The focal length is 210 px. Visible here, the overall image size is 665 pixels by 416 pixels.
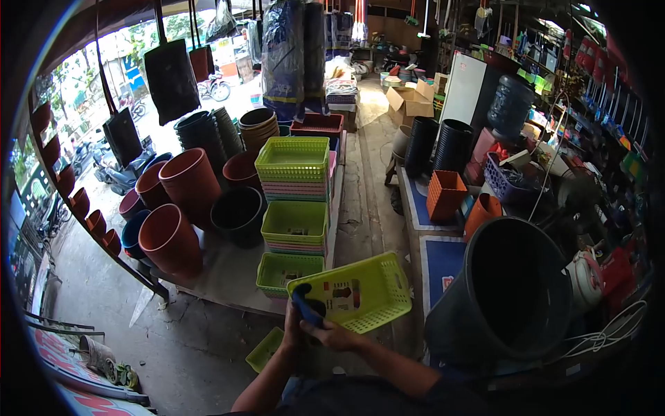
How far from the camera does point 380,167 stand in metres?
2.364

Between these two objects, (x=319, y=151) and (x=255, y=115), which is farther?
(x=255, y=115)

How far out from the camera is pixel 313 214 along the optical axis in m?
0.947

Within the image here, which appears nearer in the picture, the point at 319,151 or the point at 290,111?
the point at 290,111

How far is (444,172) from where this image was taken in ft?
3.805

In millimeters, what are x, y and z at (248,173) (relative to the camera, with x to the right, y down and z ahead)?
(-495, -213, 1153)

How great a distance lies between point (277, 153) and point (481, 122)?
1330 millimetres

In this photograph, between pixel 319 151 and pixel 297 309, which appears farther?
pixel 319 151

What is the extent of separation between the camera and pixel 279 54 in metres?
0.370

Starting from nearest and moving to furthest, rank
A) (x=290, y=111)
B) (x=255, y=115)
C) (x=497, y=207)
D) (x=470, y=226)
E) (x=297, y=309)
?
(x=297, y=309) < (x=290, y=111) < (x=497, y=207) < (x=470, y=226) < (x=255, y=115)

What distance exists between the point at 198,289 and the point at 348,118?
253.0 centimetres

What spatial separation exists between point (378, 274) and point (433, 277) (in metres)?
0.680

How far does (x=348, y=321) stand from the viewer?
0.518m

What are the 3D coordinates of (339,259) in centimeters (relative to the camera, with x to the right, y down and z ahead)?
(3.7, 35.2, 152.3)

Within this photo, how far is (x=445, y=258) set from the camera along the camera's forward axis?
1.151 meters

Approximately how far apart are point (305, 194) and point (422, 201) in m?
0.890

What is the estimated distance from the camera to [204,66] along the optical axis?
104.4cm

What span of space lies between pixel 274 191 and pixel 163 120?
22.06 inches

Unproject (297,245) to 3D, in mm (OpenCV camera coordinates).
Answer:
(-148, 141, 857)

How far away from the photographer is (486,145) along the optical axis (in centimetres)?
111.6

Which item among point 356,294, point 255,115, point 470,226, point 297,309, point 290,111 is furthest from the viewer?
point 255,115

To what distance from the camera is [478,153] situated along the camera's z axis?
4.035 ft

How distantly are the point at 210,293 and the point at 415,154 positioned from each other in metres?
1.641
